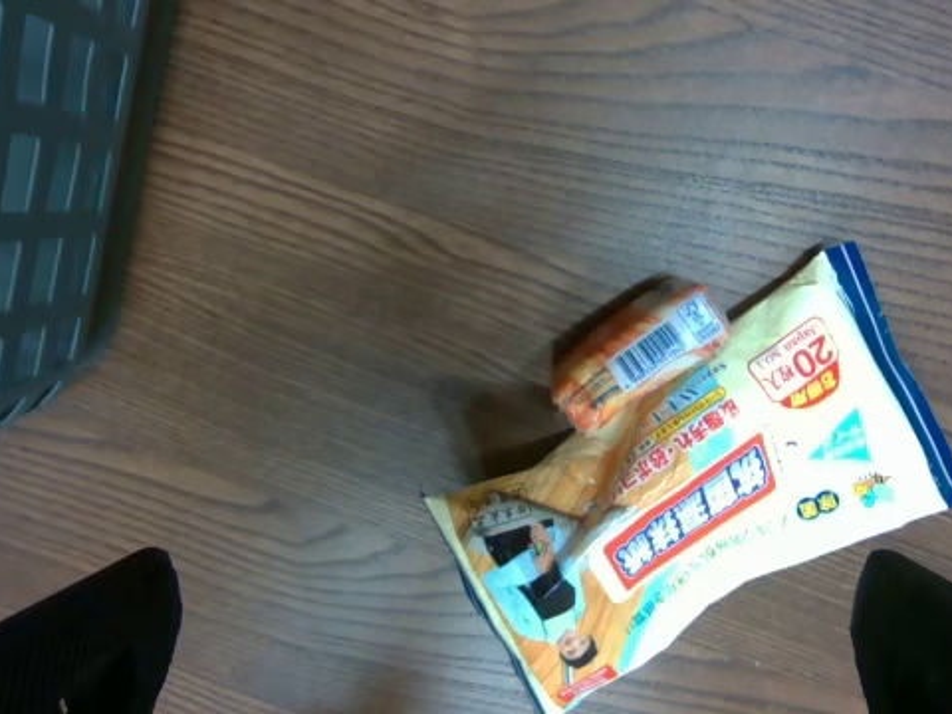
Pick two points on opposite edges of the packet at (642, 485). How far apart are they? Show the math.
Physical size ~ 21.5 cm
Opposite edges: (463, 575), (897, 357)
Apparent size = sqrt((897 - 463)**2 + (575 - 357)**2) = 486 px
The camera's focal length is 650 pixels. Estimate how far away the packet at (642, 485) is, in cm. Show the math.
Distance = focal length * physical size / apparent size = 650 * 21.5 / 486 = 28.8 cm
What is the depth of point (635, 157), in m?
0.290
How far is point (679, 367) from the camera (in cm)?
25.4
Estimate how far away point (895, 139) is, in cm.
28.1
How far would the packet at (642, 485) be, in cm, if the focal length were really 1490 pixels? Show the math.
Distance = focal length * physical size / apparent size = 1490 * 21.5 / 486 = 65.9 cm
